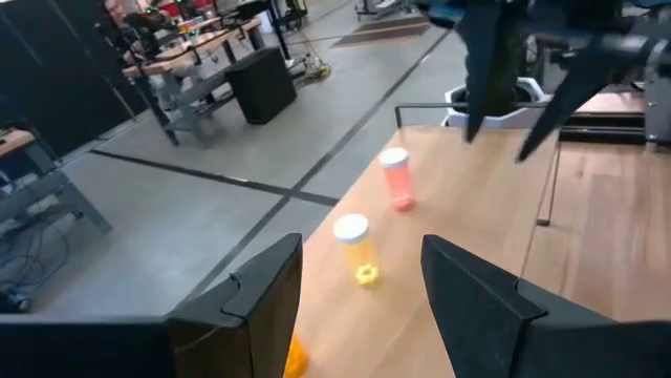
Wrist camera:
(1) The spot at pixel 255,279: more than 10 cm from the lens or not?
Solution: no
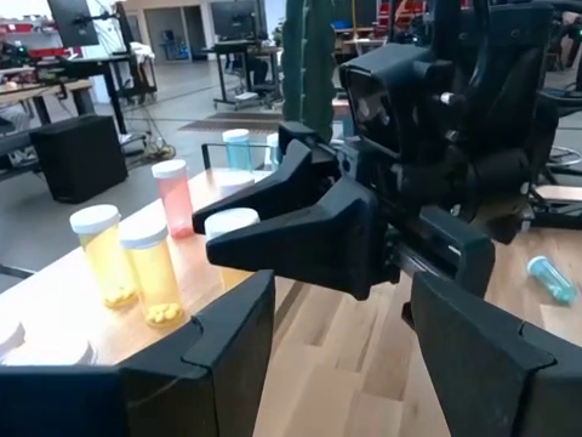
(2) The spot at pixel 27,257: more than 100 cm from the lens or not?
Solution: yes
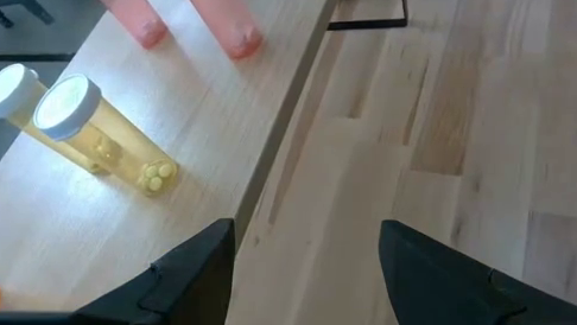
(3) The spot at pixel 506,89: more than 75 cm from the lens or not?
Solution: no
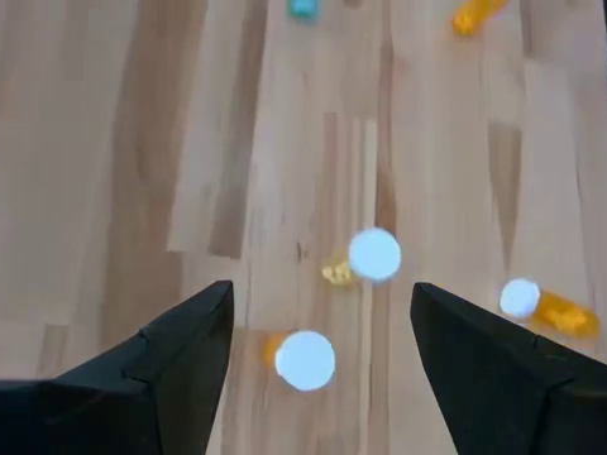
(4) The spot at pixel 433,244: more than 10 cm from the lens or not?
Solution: yes
